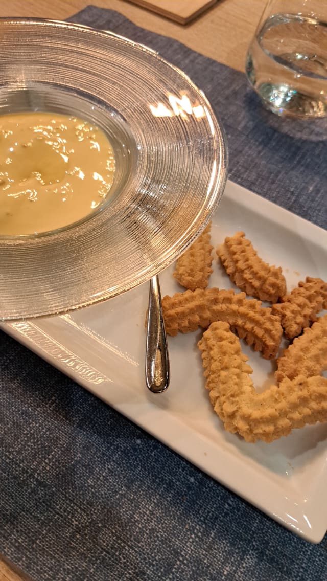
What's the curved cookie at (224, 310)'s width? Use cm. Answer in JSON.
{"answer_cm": 1.9}
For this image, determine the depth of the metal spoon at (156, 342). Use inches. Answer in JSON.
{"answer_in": 15.7}
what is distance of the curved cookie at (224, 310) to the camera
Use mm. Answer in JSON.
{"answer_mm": 420}
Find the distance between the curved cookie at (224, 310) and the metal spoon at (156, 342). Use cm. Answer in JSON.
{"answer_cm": 5.0}
